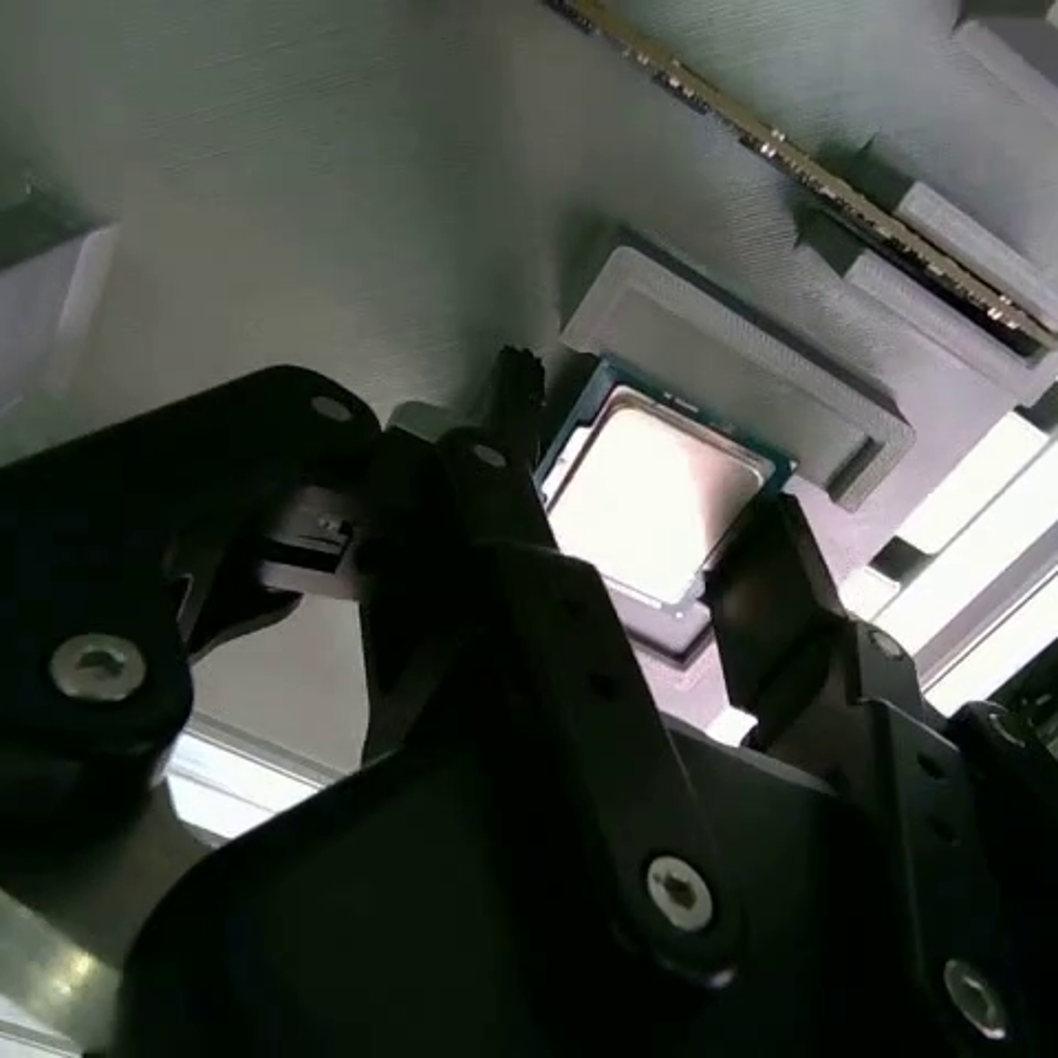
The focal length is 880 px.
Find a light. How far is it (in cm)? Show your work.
Position in the image: (1010, 446)
Edges: (910, 543), (1030, 423)
Span in the image = sqrt((1030 - 910)**2 + (543 - 423)**2) = 170 px
True span ~ 3.1 cm
Depth = focal length * true span / span in the image = 880 * 3.1 / 170 = 16.0 cm
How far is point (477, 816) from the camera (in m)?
0.07
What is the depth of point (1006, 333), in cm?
12.0
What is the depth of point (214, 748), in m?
0.21
